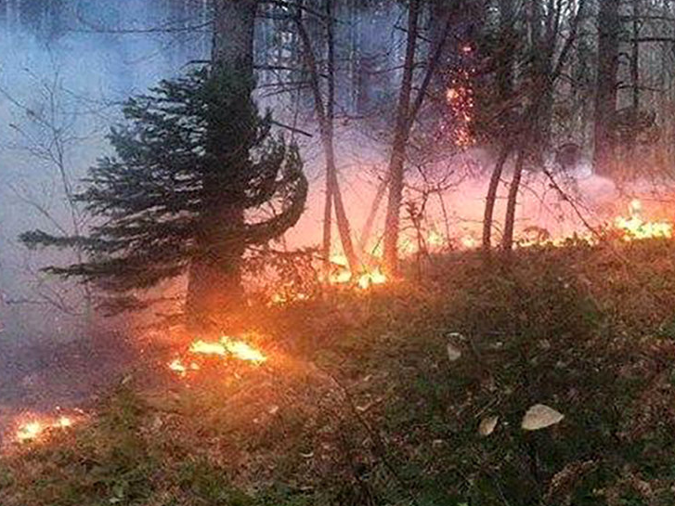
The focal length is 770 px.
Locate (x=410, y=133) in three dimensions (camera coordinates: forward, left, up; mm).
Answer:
(12818, -1232, 2008)

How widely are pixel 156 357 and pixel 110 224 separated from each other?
5.60 ft

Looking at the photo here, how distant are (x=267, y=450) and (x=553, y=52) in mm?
7439

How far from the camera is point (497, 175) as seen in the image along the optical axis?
10353 millimetres

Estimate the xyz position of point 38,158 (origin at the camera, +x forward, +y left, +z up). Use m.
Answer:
(21.10, 8.11, 2.57)

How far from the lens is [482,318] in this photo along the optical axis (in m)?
4.79

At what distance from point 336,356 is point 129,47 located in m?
21.2

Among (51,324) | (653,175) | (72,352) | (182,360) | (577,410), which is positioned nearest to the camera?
(577,410)

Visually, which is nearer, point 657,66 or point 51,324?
point 51,324

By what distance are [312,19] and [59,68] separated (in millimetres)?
11776

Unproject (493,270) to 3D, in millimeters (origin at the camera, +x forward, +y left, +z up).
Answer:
(9726, -1988, -224)

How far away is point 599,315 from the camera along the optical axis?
455cm

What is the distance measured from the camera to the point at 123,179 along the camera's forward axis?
8532mm

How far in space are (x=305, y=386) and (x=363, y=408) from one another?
2.88ft

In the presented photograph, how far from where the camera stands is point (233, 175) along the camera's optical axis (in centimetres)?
872

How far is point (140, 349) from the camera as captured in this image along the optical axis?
32.5 feet

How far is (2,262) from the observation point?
54.3 feet

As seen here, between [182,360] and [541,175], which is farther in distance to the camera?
[541,175]

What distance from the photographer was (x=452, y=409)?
16.8 ft

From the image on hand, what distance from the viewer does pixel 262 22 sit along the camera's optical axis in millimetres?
24487

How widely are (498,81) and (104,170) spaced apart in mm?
6279

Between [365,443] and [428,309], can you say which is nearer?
[365,443]

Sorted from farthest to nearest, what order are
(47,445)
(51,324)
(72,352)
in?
(51,324)
(72,352)
(47,445)
